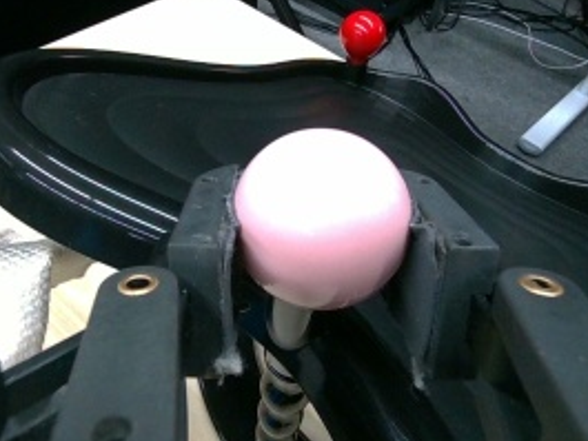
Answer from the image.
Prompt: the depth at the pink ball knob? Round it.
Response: 8 centimetres

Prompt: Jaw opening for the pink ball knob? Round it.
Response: 3 centimetres

